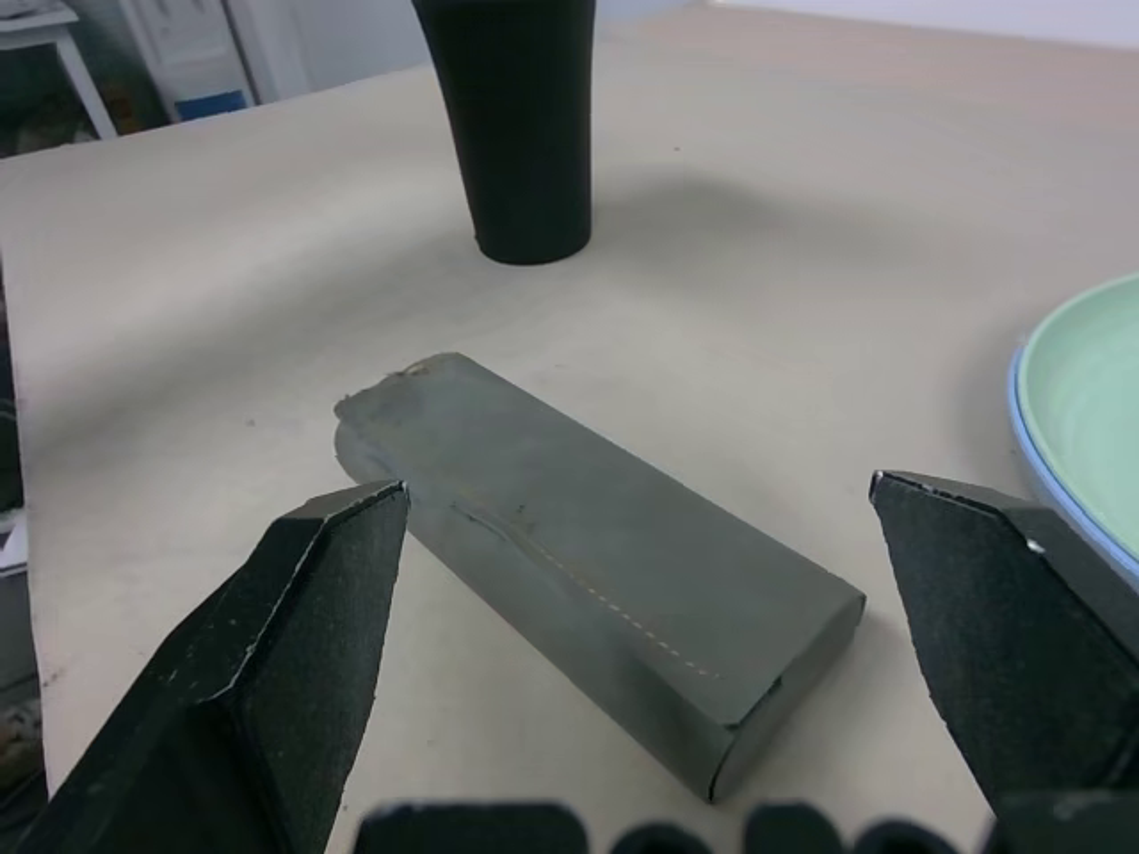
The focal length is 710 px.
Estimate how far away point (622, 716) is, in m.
0.16
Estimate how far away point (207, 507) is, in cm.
22.7
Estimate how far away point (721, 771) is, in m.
0.13
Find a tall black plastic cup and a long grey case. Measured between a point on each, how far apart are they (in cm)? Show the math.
Tall black plastic cup: at (518, 116), depth ≈ 27.8 cm
Long grey case: at (597, 572), depth ≈ 15.4 cm
Offset across the image ≈ 15.6 cm
Depth offset = 27.8 - 15.4 = 12.4 cm
Total distance = √(offset across the image² + depth offset²) = √(15.6² + 12.4²) = 19.9 cm
